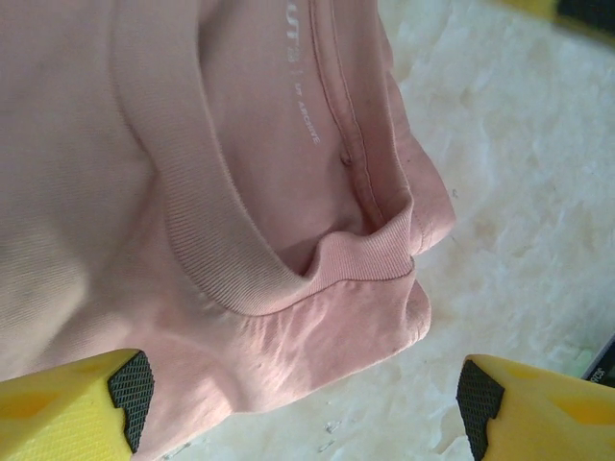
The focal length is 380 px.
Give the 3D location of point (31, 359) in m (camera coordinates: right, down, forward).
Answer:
(-0.093, 0.044, 0.129)

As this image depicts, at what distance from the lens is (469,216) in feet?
0.78

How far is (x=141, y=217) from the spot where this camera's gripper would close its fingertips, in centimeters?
8.3

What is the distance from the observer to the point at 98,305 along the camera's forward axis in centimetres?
13.6

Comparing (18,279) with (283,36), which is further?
(283,36)

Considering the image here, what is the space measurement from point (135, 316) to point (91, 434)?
7.1 cm

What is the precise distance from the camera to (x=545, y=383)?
7.4 cm

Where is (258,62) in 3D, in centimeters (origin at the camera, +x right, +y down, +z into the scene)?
(-1.8, -7.3, 16.0)

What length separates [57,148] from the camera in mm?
133

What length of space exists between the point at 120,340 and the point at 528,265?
265 millimetres

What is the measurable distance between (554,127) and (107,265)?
0.993 ft

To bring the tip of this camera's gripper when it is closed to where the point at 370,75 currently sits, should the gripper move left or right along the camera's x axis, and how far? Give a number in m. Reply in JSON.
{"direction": "right", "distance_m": 0.031}

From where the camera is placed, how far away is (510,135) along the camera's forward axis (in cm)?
25.0

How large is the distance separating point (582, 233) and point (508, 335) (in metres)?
0.11

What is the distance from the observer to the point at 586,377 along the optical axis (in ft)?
1.04

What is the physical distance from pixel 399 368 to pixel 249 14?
0.20 meters

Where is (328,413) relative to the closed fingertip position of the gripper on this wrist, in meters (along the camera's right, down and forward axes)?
(0.013, 0.060, 0.103)

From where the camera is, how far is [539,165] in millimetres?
267

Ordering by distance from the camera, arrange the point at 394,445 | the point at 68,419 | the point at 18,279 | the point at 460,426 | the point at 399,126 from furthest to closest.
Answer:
the point at 460,426, the point at 394,445, the point at 399,126, the point at 18,279, the point at 68,419

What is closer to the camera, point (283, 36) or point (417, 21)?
point (283, 36)

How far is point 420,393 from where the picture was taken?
0.744 ft

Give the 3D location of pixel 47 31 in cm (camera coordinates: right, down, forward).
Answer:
(-8.8, -7.0, 12.9)

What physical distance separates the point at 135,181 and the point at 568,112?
30.4cm

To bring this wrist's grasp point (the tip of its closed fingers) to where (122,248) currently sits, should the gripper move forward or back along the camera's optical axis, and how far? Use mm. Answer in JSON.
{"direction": "forward", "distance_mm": 44}

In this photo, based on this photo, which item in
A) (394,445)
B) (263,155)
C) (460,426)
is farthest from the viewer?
(460,426)

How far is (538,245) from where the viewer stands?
0.894 ft

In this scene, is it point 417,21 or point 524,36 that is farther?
point 524,36
